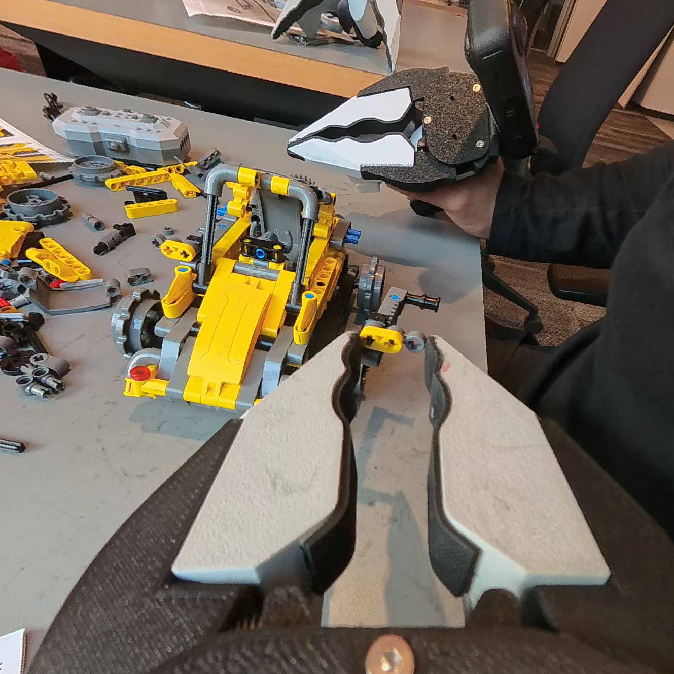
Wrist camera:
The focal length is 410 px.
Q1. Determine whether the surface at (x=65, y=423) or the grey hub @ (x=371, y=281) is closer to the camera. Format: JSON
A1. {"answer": "surface at (x=65, y=423)"}

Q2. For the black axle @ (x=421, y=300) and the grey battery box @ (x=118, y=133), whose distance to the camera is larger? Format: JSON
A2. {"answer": "grey battery box"}

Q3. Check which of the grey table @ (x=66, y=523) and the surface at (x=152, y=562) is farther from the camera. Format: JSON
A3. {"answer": "grey table @ (x=66, y=523)"}

